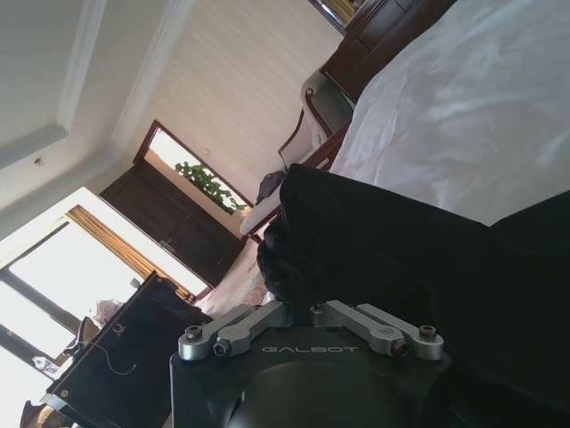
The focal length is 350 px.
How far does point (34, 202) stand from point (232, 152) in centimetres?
231.9

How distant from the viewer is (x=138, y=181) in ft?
15.965

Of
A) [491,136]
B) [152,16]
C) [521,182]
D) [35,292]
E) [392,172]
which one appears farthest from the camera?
[35,292]

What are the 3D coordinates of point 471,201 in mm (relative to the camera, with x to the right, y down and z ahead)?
(189, -16, 346)

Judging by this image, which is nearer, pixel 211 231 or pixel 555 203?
pixel 555 203

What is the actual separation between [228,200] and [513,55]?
208.72 inches

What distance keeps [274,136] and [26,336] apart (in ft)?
11.820

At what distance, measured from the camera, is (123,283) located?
4.791 metres

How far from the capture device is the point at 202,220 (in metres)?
5.125

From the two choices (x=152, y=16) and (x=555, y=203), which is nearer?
(x=555, y=203)

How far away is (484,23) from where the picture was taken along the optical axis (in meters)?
0.728

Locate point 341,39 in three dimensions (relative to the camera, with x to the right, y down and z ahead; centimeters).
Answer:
(55.4, -164.4, 321.4)

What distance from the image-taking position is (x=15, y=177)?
3.446 meters

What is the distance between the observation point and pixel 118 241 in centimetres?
481.8

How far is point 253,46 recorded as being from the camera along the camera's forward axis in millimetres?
3534

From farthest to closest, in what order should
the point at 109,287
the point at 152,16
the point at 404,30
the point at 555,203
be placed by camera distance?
the point at 109,287
the point at 152,16
the point at 404,30
the point at 555,203

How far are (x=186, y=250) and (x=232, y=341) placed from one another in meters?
4.873

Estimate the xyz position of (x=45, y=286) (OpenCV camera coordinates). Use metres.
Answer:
(-2.893, 0.850, 4.248)

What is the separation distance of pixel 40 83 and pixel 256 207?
2272 mm

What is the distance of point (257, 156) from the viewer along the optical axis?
4270 millimetres

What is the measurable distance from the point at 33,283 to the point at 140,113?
2.450 m

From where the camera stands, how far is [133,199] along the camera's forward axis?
4.712 m
